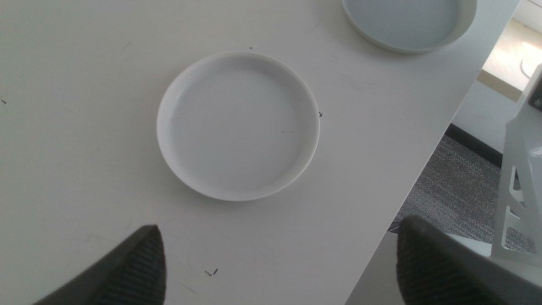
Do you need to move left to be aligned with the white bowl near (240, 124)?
yes
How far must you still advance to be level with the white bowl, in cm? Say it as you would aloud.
thirty-one centimetres
